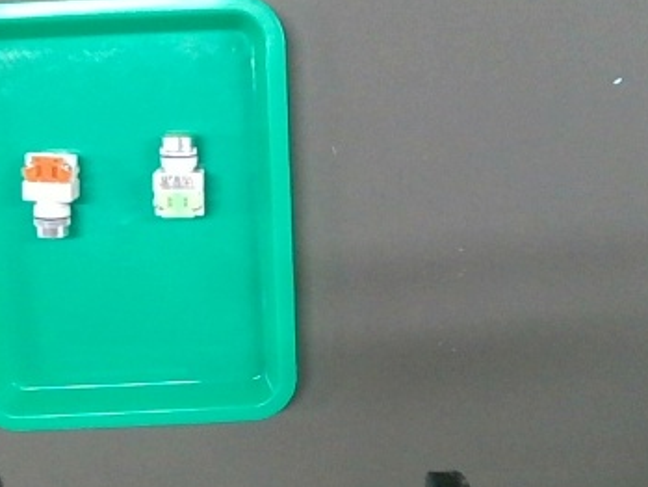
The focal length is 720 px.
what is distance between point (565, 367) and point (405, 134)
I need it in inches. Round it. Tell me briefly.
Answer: Looks like 10 in.
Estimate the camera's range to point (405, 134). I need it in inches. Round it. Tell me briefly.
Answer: 23 in from the camera.
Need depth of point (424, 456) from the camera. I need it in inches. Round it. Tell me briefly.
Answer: Approximately 25 in.
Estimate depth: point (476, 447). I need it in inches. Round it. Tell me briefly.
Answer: 25 in from the camera.
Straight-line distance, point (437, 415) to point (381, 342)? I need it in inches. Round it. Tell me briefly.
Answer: Roughly 3 in.
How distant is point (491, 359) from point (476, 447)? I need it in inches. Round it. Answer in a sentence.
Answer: It comes to 3 in.
